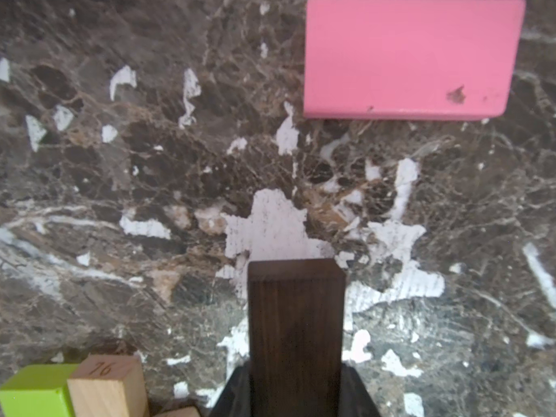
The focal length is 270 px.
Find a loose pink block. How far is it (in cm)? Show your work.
Position in the image: (411, 57)
Edges: (305, 58), (515, 59)
Size in the image = √((515 − 305)² + (59 − 58)²) = 210 px
Physical size ≈ 6.0 cm
Distance from the camera = focal length × physical size ÷ size in the image = 270 × 6.0 ÷ 210 = 7.7 cm
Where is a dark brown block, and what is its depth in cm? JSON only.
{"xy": [295, 321], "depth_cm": 7.9}
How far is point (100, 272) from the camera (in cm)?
11.7
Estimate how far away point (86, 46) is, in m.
0.095
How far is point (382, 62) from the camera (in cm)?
7.9
